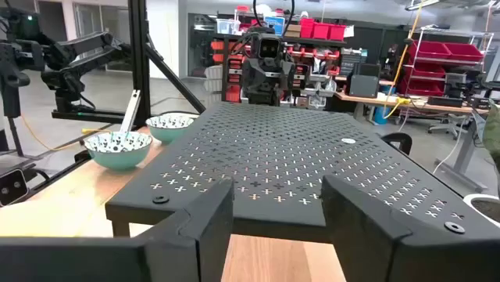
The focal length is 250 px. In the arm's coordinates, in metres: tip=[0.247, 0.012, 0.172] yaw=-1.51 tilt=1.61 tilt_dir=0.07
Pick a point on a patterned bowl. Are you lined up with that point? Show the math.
Patterned bowl: at (108, 152)
Where the gripper would land if lowered vertically: (266, 261)
Gap right in the image ≈ -0.251 m
Gap up in the image ≈ 0.303 m
Image right, in the arm's axes = (cos(yaw), sin(yaw)) = (cos(-1.51), sin(-1.51)) = (0.061, -0.998)
Image up, in the arm's axes = (-sin(yaw), cos(yaw)) = (0.998, 0.061)
Move = gap right × image right + gap up × image up = -0.251 × (0.061, -0.998) + 0.303 × (0.998, 0.061) = (0.287, 0.269) m
New position = tip + move = (0.247, 0.012) + (0.287, 0.269) = (0.534, 0.281) m
Length of the move = √(0.287² + 0.269²) = 0.393 m
Lined up (within 0.02 m)? 0.393 ≥ 0.02, so no
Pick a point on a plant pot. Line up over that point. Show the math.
Plant pot: at (483, 203)
Where the gripper would land if lowered vertically: (266, 261)
Gap right in the image ≈ 0.320 m
Gap up in the image ≈ 0.205 m
Image right, in the arm's axes = (cos(yaw), sin(yaw)) = (cos(-1.51), sin(-1.51)) = (0.061, -0.998)
Image up, in the arm's axes = (-sin(yaw), cos(yaw)) = (0.998, 0.061)
Move = gap right × image right + gap up × image up = 0.320 × (0.061, -0.998) + 0.205 × (0.998, 0.061) = (0.224, -0.307) m
New position = tip + move = (0.247, 0.012) + (0.224, -0.307) = (0.471, -0.295) m
Length of the move = √(0.224² + (-0.307)²) = 0.380 m
Lined up before moving (within 0.02 m)? 0.380 ≥ 0.02, so no
